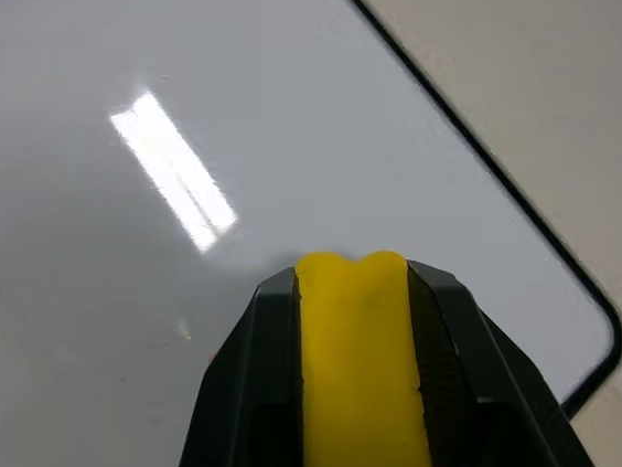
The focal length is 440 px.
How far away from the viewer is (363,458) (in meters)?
0.071

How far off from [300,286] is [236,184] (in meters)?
0.040

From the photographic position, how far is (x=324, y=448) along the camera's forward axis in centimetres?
7.2

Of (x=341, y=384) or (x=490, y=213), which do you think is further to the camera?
(x=490, y=213)

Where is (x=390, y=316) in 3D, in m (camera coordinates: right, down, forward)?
(0.016, 0.017, 0.089)

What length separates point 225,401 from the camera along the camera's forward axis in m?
0.061

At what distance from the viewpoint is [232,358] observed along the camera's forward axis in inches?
2.69

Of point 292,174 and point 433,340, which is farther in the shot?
point 292,174

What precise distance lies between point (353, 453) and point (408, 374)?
0.018 meters

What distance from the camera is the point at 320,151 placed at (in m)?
0.124

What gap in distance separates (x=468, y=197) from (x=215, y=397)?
0.091 m

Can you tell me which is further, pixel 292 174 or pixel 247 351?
pixel 292 174

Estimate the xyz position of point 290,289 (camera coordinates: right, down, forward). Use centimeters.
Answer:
(-0.4, 1.1, 8.4)

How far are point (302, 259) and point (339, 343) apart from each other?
2.2 centimetres

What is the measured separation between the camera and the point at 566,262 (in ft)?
0.404

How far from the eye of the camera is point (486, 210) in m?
0.123

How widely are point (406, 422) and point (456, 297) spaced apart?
2.4 centimetres

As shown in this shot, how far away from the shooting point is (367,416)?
0.076m

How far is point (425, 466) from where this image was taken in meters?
0.071

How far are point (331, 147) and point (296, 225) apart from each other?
0.082 feet

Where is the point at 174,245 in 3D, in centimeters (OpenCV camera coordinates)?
(-3.5, 0.3, 11.1)
